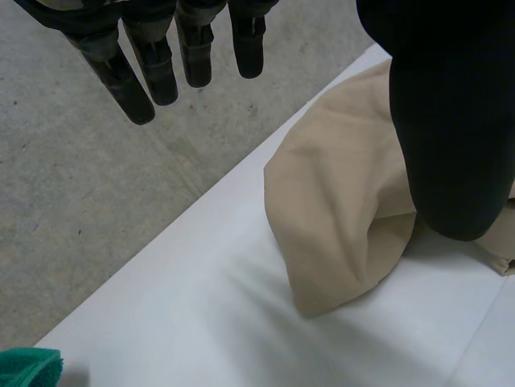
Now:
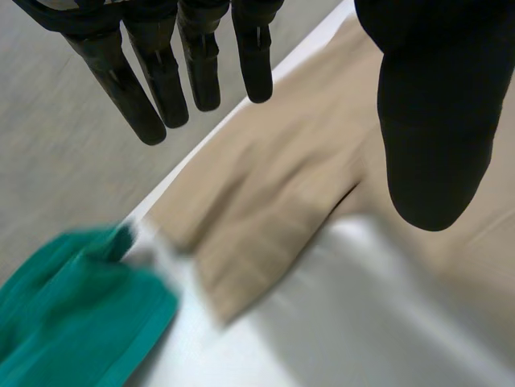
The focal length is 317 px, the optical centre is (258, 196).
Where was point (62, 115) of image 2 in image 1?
[13, 198]
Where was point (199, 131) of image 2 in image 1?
[167, 215]
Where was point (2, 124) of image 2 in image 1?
out of view
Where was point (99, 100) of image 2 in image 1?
[58, 182]
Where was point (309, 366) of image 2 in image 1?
out of view
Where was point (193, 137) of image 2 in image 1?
[160, 221]
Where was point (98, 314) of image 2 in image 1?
out of view
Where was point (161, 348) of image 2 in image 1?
out of view
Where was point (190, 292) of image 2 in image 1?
out of view
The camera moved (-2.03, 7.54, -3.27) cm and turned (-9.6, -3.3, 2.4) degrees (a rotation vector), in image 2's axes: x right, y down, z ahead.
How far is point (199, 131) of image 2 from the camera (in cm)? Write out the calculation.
In image 1: (167, 215)
Lens distortion: small
With the camera's turn undone = (167, 215) rotated by (9.6, 3.3, -2.4) degrees = (186, 165)
Shift in y = 165 − 131 = 34 px
Pixels from centre = 165 − 196 = -31 px
Depth = (focal length × move down − pixels from centre × move ahead) ÷ shift = (317 × 7.54 − (-31) × (-3.27)) ÷ 34 = (2390.18 − 101.37) ÷ 34 = 2288.81 ÷ 34 = 67.3 cm
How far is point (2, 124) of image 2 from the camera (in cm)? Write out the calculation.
In image 1: out of view, so can't triangulate
Depth by eye ≈ 51.7 cm
